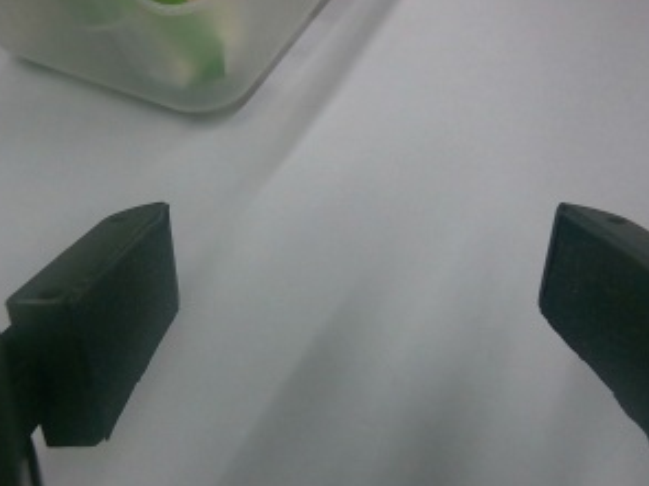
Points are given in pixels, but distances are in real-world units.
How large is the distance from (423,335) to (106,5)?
141mm

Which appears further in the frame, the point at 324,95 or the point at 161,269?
the point at 324,95

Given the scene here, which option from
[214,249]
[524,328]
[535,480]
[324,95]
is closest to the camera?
[535,480]

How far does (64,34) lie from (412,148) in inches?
5.39

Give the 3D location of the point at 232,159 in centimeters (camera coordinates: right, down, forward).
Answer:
(-3.4, -3.1, 17.8)

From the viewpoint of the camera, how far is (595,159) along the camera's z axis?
16.6cm

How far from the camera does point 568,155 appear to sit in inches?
6.60

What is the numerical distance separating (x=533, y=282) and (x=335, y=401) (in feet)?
0.225

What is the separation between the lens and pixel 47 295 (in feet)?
0.224

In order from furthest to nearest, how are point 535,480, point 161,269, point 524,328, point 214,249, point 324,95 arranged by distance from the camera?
point 324,95, point 214,249, point 524,328, point 535,480, point 161,269

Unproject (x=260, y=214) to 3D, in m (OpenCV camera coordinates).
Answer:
(-0.022, -0.010, 0.164)

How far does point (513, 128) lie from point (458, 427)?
111mm

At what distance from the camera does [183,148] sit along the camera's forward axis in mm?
184

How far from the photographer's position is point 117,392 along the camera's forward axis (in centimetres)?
7.7

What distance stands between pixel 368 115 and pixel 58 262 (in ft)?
0.440

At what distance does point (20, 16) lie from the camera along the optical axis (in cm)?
18.3

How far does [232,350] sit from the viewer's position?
0.452ft

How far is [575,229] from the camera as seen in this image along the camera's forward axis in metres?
0.087

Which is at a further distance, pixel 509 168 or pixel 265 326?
pixel 509 168

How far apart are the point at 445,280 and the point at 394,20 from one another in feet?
0.442

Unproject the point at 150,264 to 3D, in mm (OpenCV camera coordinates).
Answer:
(-32, 4, 88)

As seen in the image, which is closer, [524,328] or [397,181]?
[524,328]

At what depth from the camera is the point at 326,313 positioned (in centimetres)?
14.2
